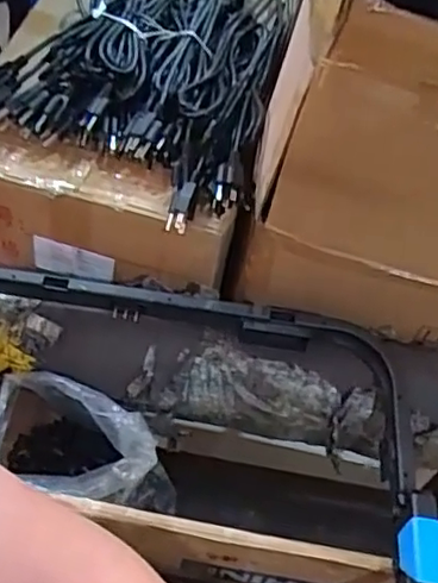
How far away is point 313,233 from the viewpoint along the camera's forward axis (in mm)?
719

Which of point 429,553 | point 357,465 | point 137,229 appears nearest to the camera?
point 429,553

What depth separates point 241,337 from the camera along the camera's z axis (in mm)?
752

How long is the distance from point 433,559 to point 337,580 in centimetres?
12.1

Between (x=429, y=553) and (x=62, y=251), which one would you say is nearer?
(x=429, y=553)

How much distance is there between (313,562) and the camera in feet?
2.156

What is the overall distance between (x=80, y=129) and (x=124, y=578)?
59.5 centimetres

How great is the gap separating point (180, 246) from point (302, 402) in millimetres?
211

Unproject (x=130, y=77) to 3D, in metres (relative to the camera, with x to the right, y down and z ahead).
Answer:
(-0.104, -0.251, 0.839)

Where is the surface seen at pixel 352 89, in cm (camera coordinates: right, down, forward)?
(10.8, -16.3, 59.0)

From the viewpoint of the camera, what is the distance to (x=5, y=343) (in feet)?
2.478

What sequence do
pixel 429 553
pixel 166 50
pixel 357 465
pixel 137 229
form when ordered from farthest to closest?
1. pixel 357 465
2. pixel 166 50
3. pixel 137 229
4. pixel 429 553

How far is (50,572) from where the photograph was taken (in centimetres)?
31.4

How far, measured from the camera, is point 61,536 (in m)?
0.328

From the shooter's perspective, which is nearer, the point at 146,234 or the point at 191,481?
the point at 146,234

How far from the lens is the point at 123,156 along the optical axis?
0.813m

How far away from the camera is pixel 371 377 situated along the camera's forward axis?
29.48 inches

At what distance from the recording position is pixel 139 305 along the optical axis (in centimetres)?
74.0

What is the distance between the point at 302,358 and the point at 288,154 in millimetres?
218

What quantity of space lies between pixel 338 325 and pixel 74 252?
12.60 inches

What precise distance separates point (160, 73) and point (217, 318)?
12.40 inches

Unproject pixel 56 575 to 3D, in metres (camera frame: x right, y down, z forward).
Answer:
(-0.073, 0.128, 0.315)

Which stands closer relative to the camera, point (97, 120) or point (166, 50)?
point (97, 120)
